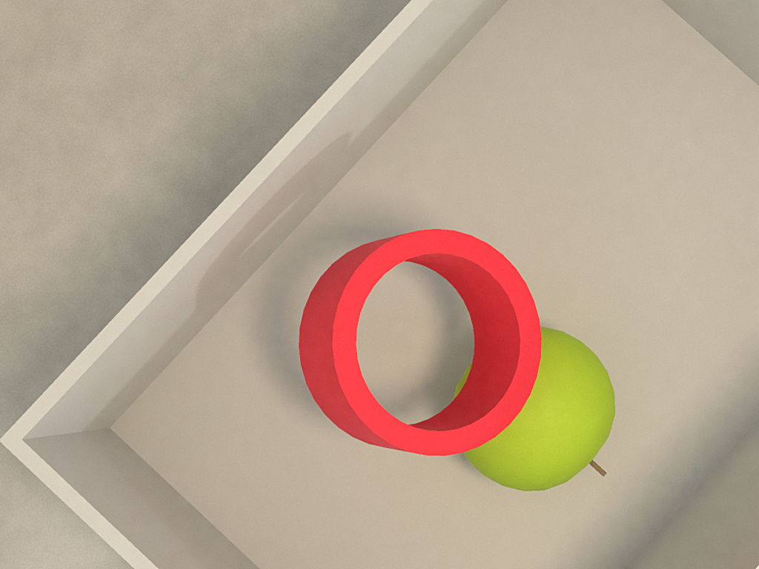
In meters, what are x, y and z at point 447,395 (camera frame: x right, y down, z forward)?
(0.036, 0.058, 0.682)

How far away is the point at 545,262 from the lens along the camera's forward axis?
68.7 centimetres

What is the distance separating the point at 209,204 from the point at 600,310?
8.46 inches

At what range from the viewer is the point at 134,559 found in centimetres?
51.0

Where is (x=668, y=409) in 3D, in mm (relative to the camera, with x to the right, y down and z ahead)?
(151, 66, 681)

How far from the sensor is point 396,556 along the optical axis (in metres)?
0.675

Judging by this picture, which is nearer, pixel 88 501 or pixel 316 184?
pixel 88 501

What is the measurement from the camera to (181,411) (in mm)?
681

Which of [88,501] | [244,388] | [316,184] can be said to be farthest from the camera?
[244,388]

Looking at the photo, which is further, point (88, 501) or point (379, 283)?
point (379, 283)

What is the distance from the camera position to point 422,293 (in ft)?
2.251

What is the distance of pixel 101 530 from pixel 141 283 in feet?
0.671

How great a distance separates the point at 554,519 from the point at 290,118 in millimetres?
254

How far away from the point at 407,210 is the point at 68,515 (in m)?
0.239

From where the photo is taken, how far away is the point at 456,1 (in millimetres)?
575

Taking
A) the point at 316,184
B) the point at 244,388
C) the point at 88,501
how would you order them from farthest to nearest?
the point at 244,388, the point at 316,184, the point at 88,501

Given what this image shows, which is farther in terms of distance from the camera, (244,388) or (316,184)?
(244,388)

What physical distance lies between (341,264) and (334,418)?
2.71 inches

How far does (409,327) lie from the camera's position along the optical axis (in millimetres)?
685

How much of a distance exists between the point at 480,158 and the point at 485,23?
73 mm

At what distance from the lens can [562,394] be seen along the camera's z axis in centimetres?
60.3

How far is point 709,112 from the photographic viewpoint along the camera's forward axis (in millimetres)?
694

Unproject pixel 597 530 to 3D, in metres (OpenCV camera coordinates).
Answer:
(0.113, 0.128, 0.676)
